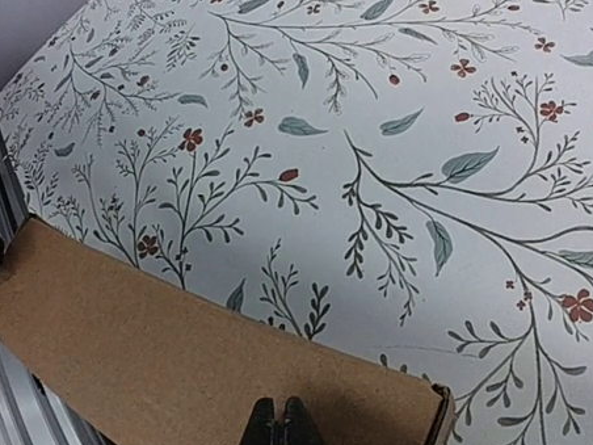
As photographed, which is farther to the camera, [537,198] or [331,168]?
[331,168]

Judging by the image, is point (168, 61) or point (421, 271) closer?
point (421, 271)

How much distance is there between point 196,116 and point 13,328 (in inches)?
7.76

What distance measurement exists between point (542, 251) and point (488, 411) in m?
0.074

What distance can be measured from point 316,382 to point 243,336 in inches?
0.94

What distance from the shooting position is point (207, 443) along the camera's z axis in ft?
0.336

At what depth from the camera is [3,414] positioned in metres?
0.242

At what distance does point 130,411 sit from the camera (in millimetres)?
113

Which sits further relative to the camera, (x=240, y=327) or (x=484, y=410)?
(x=484, y=410)

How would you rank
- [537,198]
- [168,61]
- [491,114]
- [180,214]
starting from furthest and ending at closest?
[168,61]
[180,214]
[491,114]
[537,198]

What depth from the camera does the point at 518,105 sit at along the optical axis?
0.703ft

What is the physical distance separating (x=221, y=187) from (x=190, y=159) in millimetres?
36

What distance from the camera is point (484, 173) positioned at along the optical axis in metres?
0.207

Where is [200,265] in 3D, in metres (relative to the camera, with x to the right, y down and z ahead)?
(-0.053, 0.024, 0.243)

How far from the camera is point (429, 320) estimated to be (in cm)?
18.8

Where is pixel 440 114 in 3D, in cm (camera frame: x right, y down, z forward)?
(7.9, -5.7, 23.0)

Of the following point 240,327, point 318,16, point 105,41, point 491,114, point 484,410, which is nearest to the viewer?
point 240,327

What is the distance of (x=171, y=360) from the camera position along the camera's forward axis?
11.8 centimetres

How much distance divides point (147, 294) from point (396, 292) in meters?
0.114

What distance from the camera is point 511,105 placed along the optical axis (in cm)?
21.6

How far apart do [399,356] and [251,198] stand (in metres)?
0.119

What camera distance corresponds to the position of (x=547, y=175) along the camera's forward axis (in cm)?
19.4

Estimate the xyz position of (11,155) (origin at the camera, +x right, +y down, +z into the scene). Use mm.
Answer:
(-282, -62, 376)
